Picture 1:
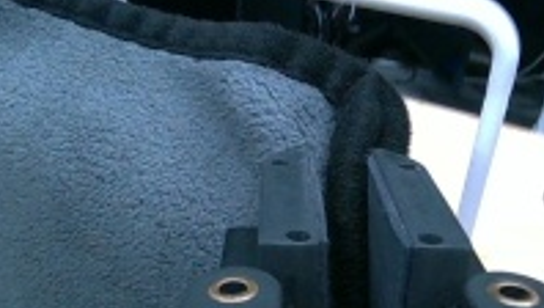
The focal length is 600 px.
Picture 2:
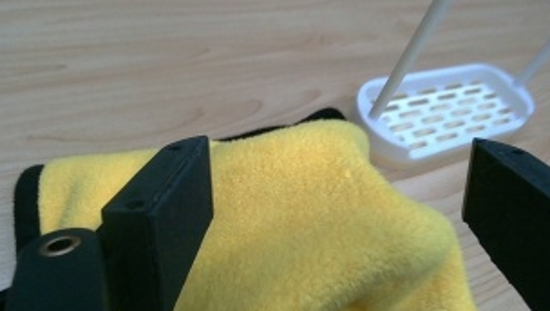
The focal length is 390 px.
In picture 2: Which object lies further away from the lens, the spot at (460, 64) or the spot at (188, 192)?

The spot at (460, 64)

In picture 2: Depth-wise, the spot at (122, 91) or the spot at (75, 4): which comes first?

The spot at (122, 91)

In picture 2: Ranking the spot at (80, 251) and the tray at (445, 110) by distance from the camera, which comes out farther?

The tray at (445, 110)

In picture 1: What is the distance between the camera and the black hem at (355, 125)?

Approximately 112 mm

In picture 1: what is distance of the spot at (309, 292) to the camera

Approximately 76 mm

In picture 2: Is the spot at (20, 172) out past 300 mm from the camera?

No

